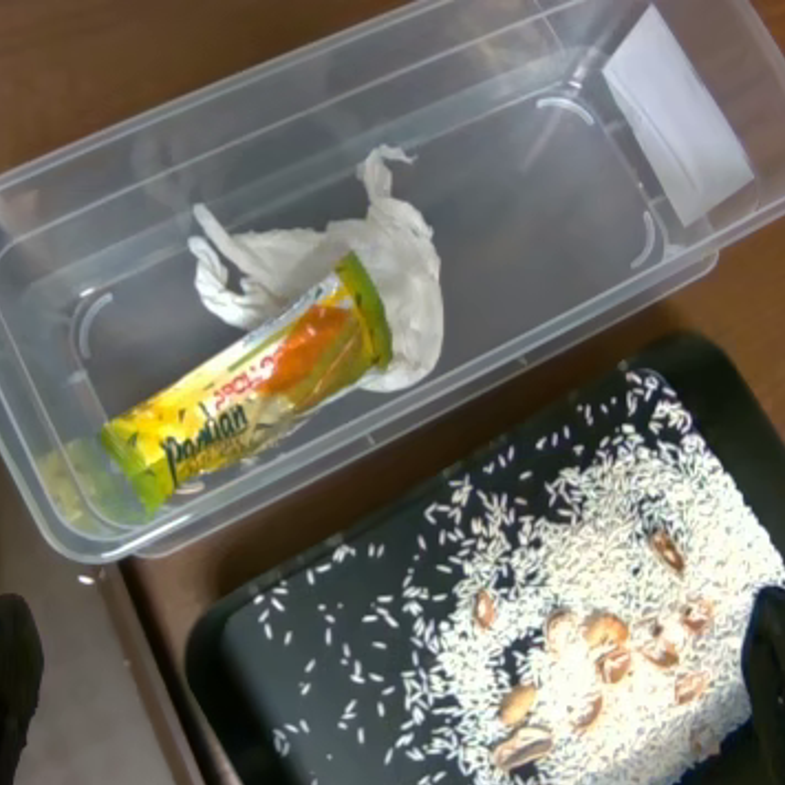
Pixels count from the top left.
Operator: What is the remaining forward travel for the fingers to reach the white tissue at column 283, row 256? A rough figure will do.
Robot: 24 centimeters
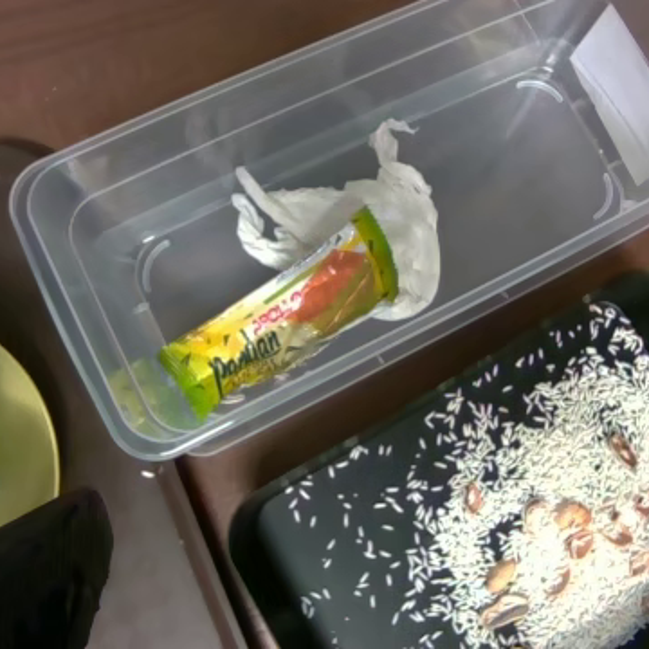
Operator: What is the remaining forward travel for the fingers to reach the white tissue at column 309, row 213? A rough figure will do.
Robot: 24 centimeters
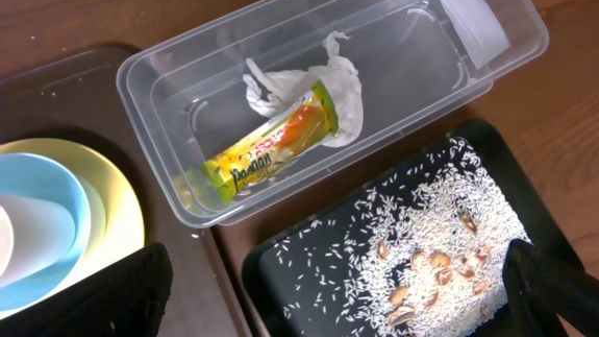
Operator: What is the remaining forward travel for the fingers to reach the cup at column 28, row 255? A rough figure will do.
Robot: 10 centimeters
